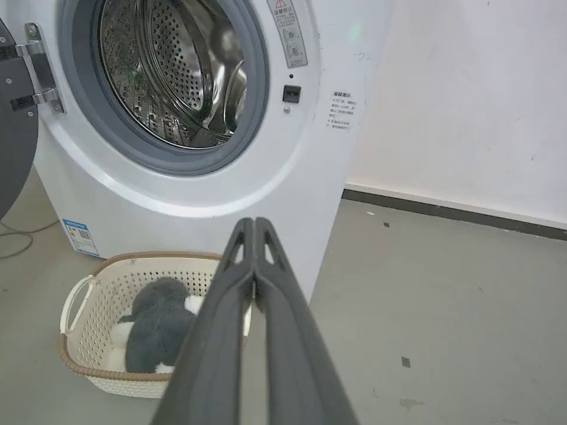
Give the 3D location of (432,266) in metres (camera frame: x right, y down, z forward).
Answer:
(0.415, 0.152, 0.859)

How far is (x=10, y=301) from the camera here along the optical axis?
1.951 feet

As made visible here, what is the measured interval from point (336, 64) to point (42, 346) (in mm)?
745

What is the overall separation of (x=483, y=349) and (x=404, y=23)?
78.7 cm

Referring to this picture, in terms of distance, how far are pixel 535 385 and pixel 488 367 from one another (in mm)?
95

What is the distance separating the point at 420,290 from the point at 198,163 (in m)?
0.648

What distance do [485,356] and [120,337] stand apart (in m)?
0.766

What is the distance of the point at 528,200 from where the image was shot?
37.93 inches

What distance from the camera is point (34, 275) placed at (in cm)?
66.0

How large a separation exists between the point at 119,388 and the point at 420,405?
54.4cm

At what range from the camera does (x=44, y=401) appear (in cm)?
46.0

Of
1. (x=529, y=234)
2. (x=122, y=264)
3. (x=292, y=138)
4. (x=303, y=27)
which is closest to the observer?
(x=303, y=27)

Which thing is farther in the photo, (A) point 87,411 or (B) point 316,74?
(A) point 87,411

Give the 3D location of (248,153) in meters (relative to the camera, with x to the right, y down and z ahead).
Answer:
(-0.056, -0.095, 0.461)

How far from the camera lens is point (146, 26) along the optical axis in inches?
28.35

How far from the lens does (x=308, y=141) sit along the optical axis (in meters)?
0.414

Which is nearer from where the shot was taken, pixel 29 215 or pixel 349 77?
pixel 349 77

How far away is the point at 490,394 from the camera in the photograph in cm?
60.0

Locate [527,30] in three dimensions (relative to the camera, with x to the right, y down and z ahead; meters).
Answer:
(0.578, -0.432, 0.713)

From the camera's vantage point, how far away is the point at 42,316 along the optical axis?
58.0cm

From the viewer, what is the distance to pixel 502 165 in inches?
35.76

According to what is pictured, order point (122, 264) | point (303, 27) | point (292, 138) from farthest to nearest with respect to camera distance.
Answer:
1. point (122, 264)
2. point (292, 138)
3. point (303, 27)
